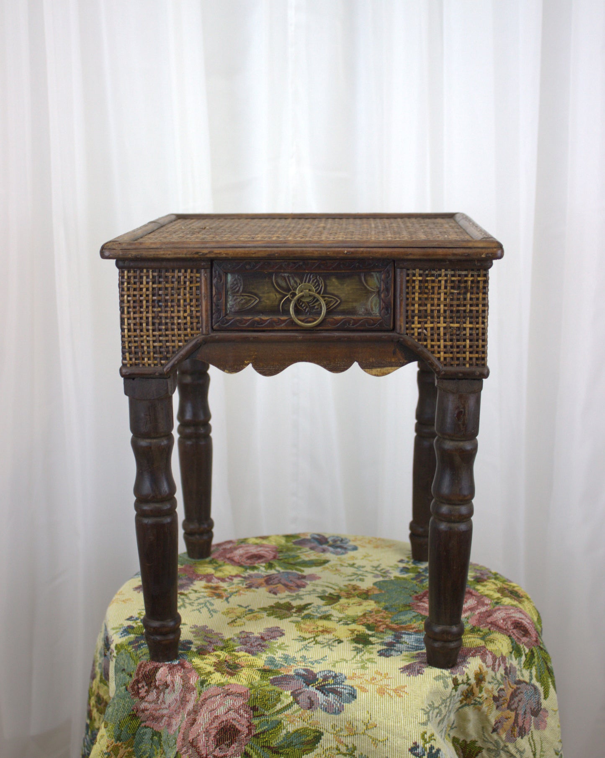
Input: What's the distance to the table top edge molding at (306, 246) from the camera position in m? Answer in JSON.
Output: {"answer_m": 1.07}
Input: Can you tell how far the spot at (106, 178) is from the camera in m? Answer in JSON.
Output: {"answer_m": 1.54}
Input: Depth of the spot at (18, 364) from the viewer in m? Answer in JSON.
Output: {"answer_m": 1.50}
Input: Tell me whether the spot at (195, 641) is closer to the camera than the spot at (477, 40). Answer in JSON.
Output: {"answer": true}
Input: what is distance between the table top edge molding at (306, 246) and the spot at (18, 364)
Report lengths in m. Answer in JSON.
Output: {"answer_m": 0.58}
